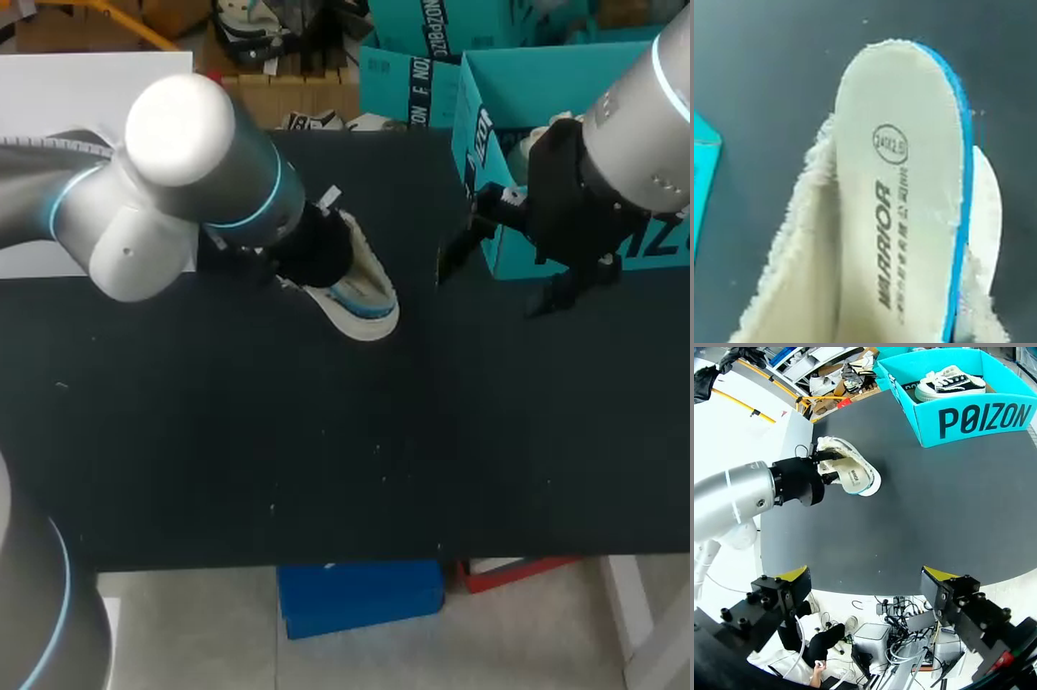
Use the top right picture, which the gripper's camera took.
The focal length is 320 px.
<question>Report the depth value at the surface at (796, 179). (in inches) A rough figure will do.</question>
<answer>8</answer>
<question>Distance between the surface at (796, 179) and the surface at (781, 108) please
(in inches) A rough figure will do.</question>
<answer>2</answer>
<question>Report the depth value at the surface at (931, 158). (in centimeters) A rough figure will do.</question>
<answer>9</answer>
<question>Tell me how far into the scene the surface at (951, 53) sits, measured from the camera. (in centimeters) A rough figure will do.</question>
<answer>15</answer>
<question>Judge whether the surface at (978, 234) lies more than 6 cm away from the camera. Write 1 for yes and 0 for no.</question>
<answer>1</answer>
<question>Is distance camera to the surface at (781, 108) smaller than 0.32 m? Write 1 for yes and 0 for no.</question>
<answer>1</answer>
